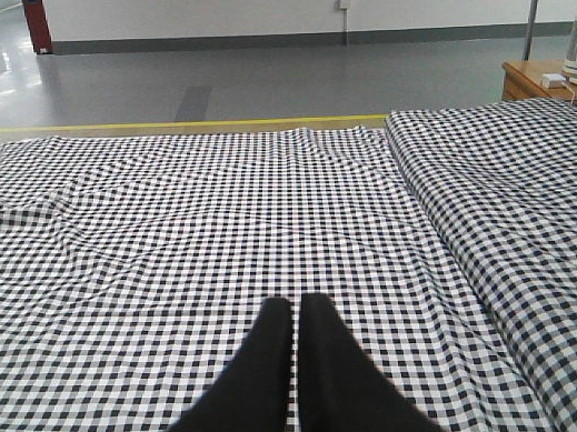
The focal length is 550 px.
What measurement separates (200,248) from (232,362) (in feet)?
2.933

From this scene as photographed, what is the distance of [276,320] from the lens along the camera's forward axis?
4.14 inches

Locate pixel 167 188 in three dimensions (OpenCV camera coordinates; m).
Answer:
(-0.261, -0.060, 1.185)

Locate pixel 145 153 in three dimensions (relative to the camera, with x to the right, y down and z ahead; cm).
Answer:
(-35.7, -15.6, 136.7)

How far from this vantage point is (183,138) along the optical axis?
1468 millimetres

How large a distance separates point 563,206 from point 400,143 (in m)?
0.416

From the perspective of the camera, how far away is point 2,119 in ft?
11.130

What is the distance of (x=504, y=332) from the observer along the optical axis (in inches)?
28.54

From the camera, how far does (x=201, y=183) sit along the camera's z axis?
120.2 cm

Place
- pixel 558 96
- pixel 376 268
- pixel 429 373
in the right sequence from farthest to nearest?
pixel 558 96
pixel 376 268
pixel 429 373

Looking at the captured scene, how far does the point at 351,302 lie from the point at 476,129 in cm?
62.1

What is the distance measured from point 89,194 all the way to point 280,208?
415 mm

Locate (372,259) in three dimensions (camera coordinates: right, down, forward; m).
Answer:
(0.142, 0.073, 0.921)

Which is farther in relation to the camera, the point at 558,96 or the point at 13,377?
the point at 558,96

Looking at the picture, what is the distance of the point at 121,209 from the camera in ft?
3.639

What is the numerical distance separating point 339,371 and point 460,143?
117.9 centimetres

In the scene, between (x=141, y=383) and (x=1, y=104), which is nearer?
(x=141, y=383)

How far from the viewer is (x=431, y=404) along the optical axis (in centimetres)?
65.3

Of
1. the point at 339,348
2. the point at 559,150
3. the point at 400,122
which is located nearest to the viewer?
the point at 339,348

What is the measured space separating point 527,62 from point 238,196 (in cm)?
139.7

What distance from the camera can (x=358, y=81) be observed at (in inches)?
147.00

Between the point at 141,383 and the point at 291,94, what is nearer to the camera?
the point at 141,383

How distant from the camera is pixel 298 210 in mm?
1078
